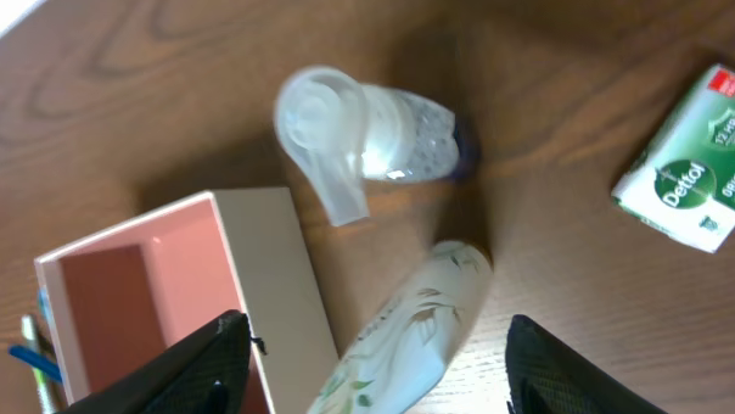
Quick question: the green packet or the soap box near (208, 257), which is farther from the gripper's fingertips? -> The soap box
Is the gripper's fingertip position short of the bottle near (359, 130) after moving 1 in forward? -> Yes
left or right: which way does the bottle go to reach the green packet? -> Right
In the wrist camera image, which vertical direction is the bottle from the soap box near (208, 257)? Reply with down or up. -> Up
